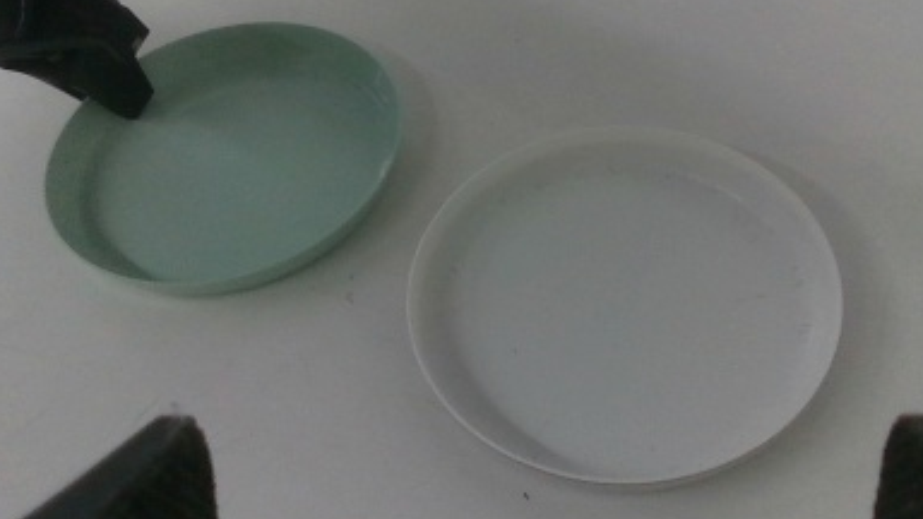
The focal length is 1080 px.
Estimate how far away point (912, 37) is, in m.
0.596
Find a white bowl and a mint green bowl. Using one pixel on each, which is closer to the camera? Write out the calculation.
White bowl: at (628, 299), depth ≈ 48.9 cm
Mint green bowl: at (239, 152), depth ≈ 58.4 cm
Comparison: 48.9 < 58.4
Answer: white bowl
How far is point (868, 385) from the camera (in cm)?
45.4
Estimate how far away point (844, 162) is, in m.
0.539
